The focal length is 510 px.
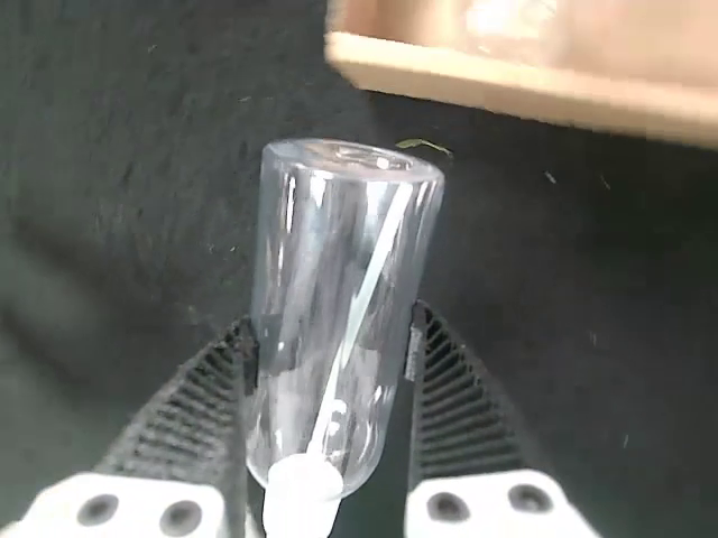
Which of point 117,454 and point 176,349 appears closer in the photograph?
point 117,454

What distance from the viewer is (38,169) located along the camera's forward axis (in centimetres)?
26.0

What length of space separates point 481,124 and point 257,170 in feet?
0.33

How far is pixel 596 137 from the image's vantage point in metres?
0.20

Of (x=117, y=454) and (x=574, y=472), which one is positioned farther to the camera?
(x=574, y=472)

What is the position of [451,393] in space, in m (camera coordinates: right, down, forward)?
(0.020, 0.026, 0.103)

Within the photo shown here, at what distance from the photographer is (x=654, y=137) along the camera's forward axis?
0.19 metres

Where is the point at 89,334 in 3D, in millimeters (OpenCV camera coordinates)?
(-137, 37, 266)

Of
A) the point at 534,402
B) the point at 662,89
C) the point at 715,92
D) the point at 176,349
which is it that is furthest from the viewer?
the point at 176,349

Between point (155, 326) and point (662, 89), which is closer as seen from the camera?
point (662, 89)

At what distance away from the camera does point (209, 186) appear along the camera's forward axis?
23.8 centimetres

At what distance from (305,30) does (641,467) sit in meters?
0.23

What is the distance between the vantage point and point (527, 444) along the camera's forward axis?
0.289 feet

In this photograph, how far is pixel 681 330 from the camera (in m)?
0.20

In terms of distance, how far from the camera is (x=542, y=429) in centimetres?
21.5

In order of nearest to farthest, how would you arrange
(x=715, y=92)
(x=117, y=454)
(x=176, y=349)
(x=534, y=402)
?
1. (x=117, y=454)
2. (x=715, y=92)
3. (x=534, y=402)
4. (x=176, y=349)

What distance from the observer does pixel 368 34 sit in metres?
0.19

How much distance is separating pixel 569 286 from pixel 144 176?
198 mm

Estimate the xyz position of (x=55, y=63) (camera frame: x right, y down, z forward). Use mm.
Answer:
(-145, -98, 249)

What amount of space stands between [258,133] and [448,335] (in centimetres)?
14.6

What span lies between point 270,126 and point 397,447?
15.6 centimetres

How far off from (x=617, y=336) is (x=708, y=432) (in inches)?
2.00

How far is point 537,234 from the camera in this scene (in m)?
0.20
